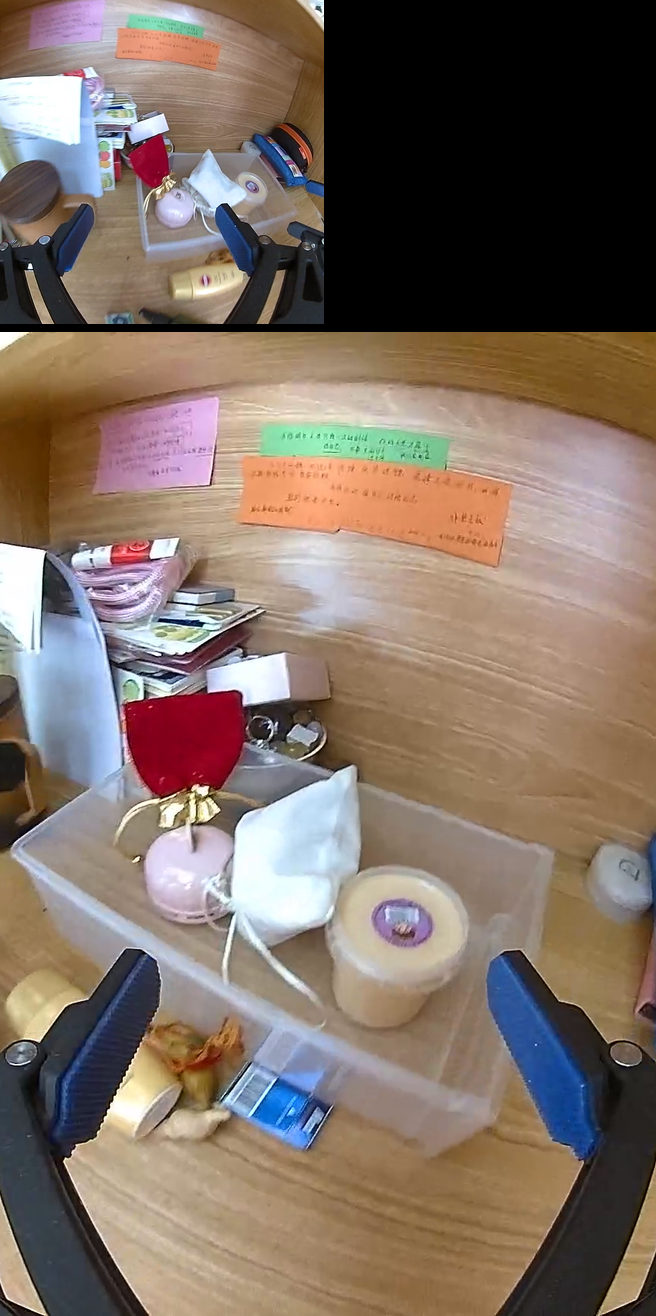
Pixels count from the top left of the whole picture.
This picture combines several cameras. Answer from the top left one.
Query: For a two-finger grasp, how wide is the pink round case @ (172, 210) (inches)? Tell me briefly.
Result: For the pink round case @ (172, 210), the width is 2.5 in.
Query: Estimate the camera's range to the pink round case @ (172, 210). (Unit: inches) Answer in a sentence.
Result: Along the camera's viewing axis, the pink round case @ (172, 210) is 9.2 in out.
Query: what's the real distance the pink round case @ (172, 210) to the white drawstring bag @ (211, 182)
(Unit: inches) Answer in a sentence.
Result: The segment joining the pink round case @ (172, 210) and the white drawstring bag @ (211, 182) has a length of 2.8 in.
